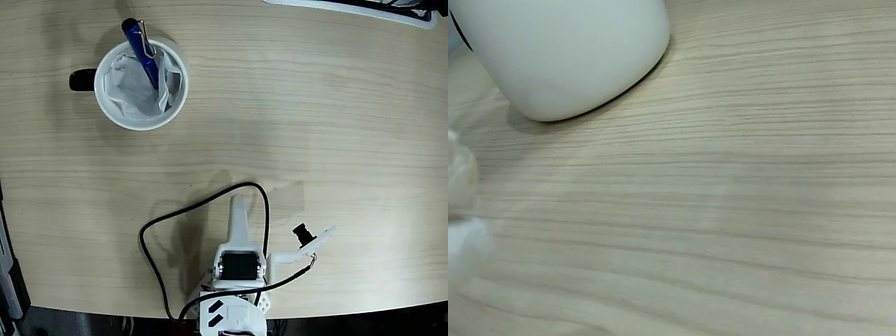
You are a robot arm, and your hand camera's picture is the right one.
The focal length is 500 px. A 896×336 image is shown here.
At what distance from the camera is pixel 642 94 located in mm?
185

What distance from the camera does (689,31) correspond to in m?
0.216

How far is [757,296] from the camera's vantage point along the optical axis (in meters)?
0.096

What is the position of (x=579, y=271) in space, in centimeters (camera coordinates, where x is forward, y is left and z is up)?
(12.4, 2.4, -2.7)

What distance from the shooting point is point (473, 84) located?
32.5 centimetres

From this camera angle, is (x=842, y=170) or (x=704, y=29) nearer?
(x=842, y=170)

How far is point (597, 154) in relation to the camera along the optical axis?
0.165 metres

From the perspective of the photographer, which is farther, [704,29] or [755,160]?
[704,29]

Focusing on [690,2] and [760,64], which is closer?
[760,64]

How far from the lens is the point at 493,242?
0.503ft

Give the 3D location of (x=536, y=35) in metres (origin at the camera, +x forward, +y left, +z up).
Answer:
(0.160, 0.048, 0.046)

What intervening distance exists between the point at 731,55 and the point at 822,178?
82 millimetres

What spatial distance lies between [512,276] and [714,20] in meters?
0.143

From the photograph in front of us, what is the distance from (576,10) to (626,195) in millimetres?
68

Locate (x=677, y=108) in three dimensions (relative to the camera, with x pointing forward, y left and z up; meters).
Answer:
(0.166, -0.002, 0.020)

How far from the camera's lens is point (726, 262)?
0.350 feet

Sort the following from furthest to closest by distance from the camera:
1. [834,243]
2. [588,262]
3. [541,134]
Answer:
[541,134]
[588,262]
[834,243]

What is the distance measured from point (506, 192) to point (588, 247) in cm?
6.0

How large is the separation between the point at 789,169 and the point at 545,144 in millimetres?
105

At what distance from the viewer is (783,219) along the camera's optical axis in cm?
10.9

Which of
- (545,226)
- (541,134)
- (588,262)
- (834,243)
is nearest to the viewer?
(834,243)

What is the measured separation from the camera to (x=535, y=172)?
17.6 cm

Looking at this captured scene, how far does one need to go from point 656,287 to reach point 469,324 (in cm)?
6.2
